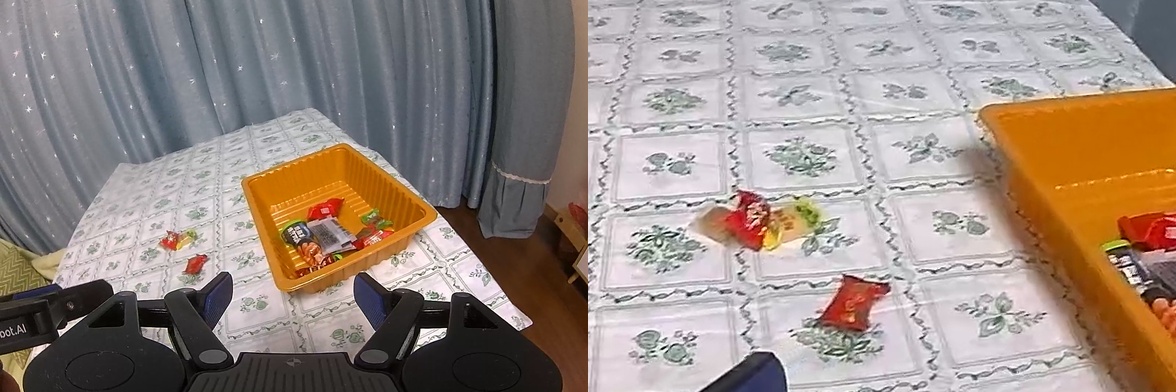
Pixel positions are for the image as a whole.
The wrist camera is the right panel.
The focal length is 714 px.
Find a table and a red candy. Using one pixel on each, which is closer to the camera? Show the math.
Table: pixel (626, 82), depth ~ 57.5 cm
Red candy: pixel (850, 301), depth ~ 40.6 cm
Depths: 40.6 < 57.5
Closer: red candy
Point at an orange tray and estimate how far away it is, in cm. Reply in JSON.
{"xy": [1063, 136], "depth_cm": 54.2}
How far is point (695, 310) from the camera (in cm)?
39.8
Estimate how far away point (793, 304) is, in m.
0.418
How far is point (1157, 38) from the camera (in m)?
1.207
